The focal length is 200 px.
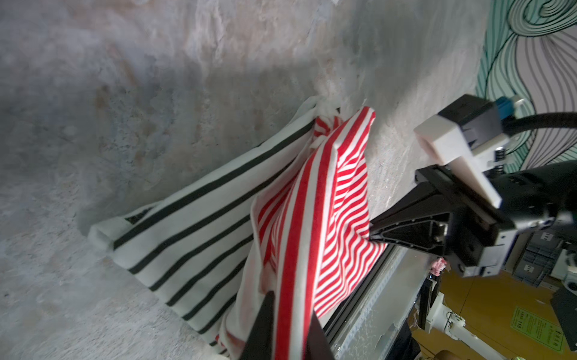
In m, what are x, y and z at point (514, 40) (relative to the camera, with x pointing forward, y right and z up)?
(0.484, 0.550, 0.321)

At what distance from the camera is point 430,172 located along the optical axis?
230 millimetres

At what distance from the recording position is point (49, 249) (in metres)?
0.11

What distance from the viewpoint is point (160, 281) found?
0.13 meters

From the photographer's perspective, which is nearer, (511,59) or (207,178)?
(207,178)

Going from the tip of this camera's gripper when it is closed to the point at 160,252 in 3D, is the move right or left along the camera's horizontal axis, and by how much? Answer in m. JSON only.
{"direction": "left", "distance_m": 0.080}

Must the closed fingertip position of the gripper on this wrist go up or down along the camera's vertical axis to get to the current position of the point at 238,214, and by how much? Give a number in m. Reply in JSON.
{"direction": "up", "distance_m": 0.028}

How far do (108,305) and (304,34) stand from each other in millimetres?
248

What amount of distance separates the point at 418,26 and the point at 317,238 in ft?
1.19

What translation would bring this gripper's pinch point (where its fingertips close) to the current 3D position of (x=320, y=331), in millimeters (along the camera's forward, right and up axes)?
(-28, 12, 4)

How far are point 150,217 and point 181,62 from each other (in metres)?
0.09

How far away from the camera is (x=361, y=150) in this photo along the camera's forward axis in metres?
0.16

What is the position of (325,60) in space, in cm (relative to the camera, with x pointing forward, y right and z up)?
(20.1, 4.0, 11.4)

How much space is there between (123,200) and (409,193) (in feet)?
0.86

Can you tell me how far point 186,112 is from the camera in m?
0.14

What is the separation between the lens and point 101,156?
0.380 ft

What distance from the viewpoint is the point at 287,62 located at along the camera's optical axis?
17.5 cm

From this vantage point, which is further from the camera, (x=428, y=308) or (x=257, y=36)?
(x=428, y=308)

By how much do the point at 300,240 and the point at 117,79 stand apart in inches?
5.08

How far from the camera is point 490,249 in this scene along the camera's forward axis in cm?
17.5

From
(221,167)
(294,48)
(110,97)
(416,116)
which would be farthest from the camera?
(416,116)

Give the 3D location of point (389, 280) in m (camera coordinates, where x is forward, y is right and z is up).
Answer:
(0.510, 0.264, -0.231)

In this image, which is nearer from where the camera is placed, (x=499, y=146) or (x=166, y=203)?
(x=166, y=203)

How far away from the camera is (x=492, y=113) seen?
148 mm

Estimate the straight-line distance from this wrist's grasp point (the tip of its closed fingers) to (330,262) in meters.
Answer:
0.10

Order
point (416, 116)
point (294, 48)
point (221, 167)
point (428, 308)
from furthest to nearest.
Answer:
point (428, 308), point (416, 116), point (294, 48), point (221, 167)

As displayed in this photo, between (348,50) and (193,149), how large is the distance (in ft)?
0.62
